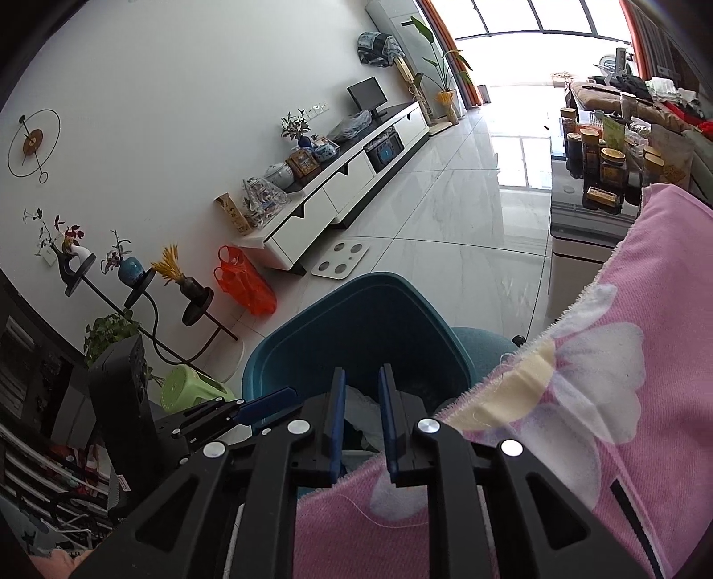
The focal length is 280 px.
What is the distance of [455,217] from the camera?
4.402 ft

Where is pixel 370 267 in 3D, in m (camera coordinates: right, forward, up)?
(0.057, 1.369, 0.211)

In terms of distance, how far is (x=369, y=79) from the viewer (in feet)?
6.01

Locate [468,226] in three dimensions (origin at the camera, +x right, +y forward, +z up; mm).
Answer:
(551, 1260, 415)

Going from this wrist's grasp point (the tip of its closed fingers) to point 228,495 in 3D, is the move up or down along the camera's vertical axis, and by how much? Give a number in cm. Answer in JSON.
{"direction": "down", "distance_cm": 1.8}

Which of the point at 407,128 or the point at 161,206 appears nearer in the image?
the point at 161,206

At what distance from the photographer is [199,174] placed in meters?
1.25

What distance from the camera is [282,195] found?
1.48 metres

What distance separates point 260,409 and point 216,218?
1.55 m

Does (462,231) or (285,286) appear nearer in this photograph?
(462,231)

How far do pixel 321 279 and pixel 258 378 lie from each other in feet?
4.04

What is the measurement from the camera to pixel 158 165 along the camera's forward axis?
105.5cm

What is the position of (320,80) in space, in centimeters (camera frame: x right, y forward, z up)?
(-31.1, 160.3, 181.9)

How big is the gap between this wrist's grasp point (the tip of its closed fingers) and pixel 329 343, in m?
0.19

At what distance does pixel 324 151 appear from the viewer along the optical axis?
1577 mm

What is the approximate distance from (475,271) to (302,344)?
0.96 meters

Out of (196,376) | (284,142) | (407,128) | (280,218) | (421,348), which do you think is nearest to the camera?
(421,348)

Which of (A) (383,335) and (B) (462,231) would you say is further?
(B) (462,231)

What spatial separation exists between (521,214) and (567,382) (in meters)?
1.40

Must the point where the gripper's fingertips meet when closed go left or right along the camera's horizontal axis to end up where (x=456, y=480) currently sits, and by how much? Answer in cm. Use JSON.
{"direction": "right", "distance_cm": 2.3}

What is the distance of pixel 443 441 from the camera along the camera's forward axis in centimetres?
7.0

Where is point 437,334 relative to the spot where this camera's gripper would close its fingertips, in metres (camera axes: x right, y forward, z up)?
(0.063, 0.088, 0.015)

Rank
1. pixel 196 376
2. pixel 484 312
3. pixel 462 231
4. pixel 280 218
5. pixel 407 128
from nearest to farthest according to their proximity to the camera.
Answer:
pixel 484 312 < pixel 196 376 < pixel 462 231 < pixel 280 218 < pixel 407 128

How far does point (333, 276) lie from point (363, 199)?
26.72 inches

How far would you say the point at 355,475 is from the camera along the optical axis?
11.6 centimetres

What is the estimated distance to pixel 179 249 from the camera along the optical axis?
1.28 m

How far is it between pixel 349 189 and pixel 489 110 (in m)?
2.23
